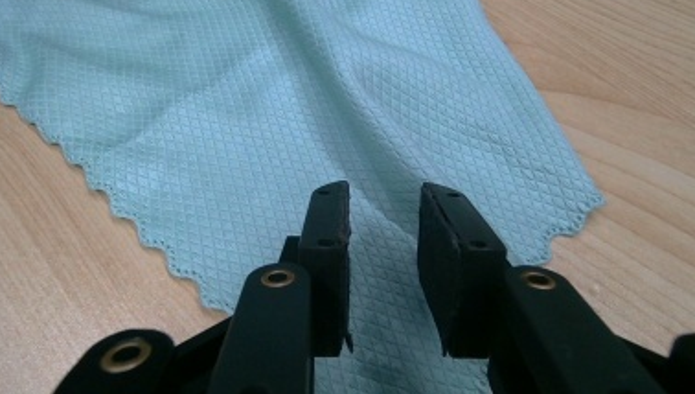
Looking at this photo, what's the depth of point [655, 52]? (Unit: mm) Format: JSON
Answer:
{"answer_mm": 159}
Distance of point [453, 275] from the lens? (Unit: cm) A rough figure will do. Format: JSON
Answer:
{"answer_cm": 7}
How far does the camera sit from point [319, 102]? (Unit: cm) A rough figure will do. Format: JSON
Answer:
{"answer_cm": 14}
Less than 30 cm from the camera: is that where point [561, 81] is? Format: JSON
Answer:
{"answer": true}
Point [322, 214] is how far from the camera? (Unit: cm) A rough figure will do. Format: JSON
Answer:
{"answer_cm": 8}
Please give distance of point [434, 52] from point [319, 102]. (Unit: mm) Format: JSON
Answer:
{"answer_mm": 52}
